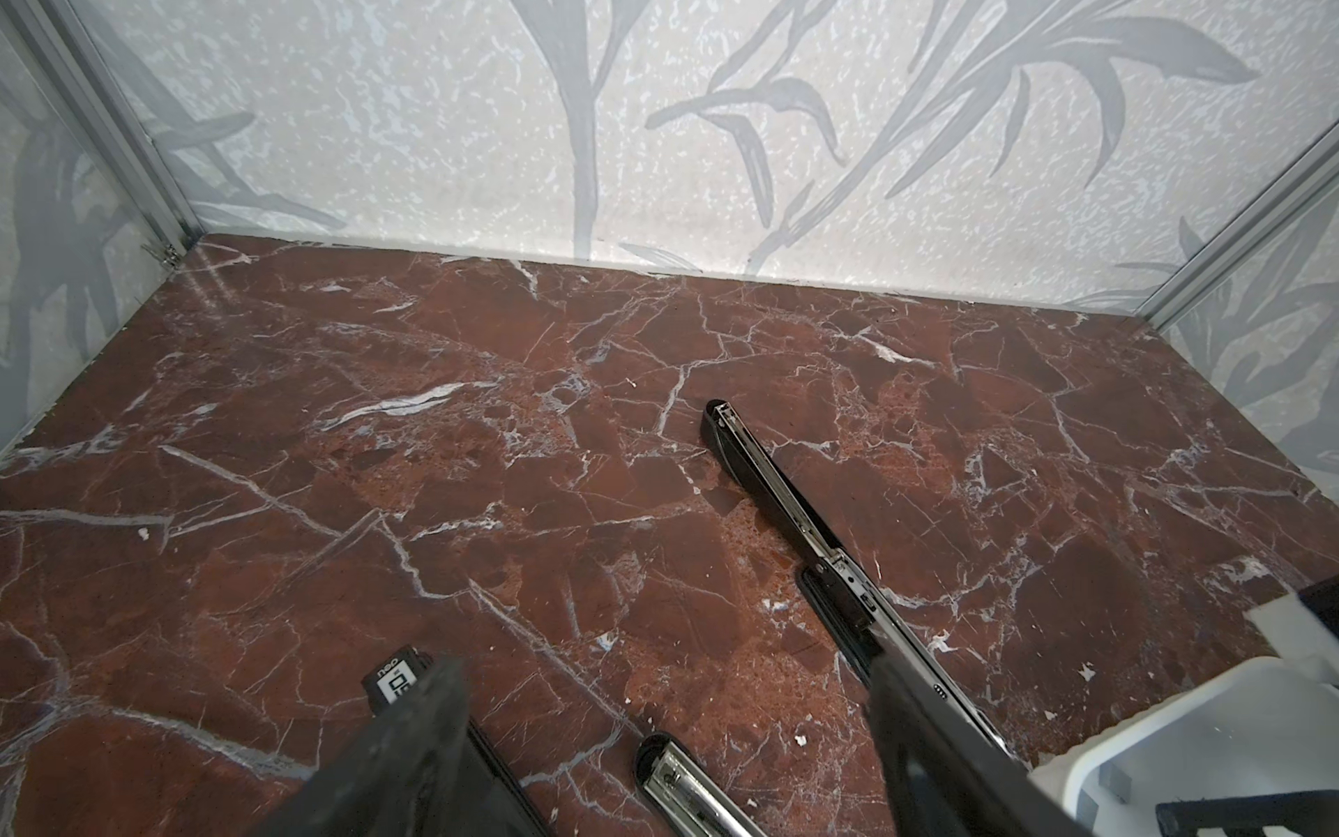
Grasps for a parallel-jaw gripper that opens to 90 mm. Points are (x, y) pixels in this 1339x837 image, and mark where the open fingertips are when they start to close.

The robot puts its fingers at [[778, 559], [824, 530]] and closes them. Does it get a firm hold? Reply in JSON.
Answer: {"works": true}

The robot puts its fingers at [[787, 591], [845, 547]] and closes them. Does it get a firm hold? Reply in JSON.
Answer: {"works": true}

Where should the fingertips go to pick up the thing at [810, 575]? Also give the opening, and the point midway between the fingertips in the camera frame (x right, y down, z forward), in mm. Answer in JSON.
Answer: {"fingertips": [[764, 564], [838, 527]], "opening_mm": 69, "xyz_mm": [97, 87, 339]}

